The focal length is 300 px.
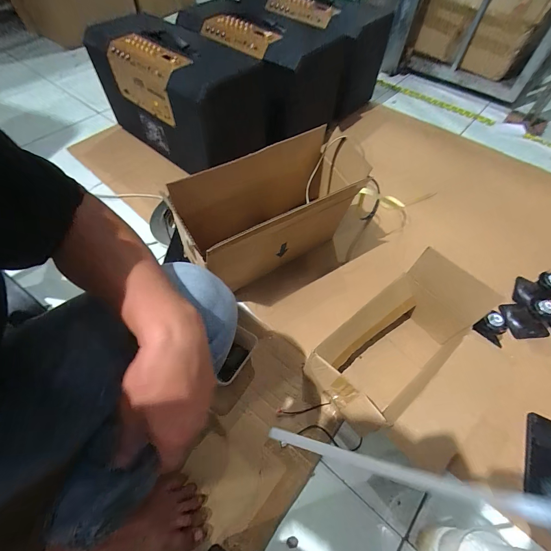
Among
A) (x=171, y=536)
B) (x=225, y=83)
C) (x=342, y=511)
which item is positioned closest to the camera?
(x=171, y=536)

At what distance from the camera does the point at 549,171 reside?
114.0 cm

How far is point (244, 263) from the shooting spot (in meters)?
0.671

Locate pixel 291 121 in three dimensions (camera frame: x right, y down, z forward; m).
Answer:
(0.065, -0.639, 1.221)

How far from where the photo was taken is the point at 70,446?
1.299 ft

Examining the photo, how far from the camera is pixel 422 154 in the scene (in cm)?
121.2

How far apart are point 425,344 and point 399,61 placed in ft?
5.165

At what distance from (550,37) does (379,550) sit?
184.3 centimetres

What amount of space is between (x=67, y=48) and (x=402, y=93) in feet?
6.672

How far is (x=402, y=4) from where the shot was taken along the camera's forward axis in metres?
1.425

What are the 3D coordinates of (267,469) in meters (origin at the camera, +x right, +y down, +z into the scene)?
(-0.014, 0.374, 0.570)

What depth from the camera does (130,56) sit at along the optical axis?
2.885 feet

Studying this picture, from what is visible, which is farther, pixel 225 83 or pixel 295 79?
pixel 295 79

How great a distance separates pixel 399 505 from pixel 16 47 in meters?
2.911

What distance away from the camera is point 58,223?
0.364m

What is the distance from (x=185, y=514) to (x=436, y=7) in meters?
2.105

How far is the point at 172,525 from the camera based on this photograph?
19.49 inches

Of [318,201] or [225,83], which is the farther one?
[225,83]

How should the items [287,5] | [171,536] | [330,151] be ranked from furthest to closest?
[287,5]
[330,151]
[171,536]

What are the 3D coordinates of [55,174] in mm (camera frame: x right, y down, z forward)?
(-238, -110, 320)

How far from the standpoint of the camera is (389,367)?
26.71 inches

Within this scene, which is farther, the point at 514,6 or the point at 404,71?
the point at 404,71

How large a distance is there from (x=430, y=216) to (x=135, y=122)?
3.541ft
